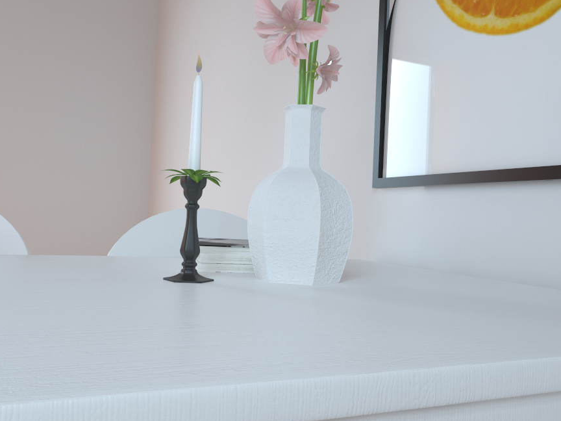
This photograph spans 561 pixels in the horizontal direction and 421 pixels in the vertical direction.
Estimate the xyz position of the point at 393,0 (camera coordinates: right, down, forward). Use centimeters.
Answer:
(25, -46, 126)

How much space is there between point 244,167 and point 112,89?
157 centimetres

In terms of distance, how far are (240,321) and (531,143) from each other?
65 centimetres

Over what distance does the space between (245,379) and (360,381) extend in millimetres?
68

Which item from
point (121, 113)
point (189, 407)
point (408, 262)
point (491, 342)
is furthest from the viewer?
point (121, 113)

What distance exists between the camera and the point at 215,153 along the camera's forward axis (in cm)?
231

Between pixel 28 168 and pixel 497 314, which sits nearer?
pixel 497 314

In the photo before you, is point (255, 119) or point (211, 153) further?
point (211, 153)

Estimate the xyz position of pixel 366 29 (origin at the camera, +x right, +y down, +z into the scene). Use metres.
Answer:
(0.20, -0.43, 1.37)

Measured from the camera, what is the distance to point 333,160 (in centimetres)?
148

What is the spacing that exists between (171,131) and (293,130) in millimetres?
2252

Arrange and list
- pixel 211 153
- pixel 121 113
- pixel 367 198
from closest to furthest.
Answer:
pixel 367 198
pixel 211 153
pixel 121 113

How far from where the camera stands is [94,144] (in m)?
3.20

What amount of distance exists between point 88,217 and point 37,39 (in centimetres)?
100

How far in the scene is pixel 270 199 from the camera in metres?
0.75

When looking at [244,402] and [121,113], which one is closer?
[244,402]

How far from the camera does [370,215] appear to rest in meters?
1.32

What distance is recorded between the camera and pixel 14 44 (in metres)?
3.02

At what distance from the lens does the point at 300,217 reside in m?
0.74

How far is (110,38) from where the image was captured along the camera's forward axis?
324 centimetres

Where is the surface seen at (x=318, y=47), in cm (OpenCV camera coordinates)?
(10, -45, 158)

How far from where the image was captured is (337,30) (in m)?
1.49

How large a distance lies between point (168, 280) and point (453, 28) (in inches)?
28.9
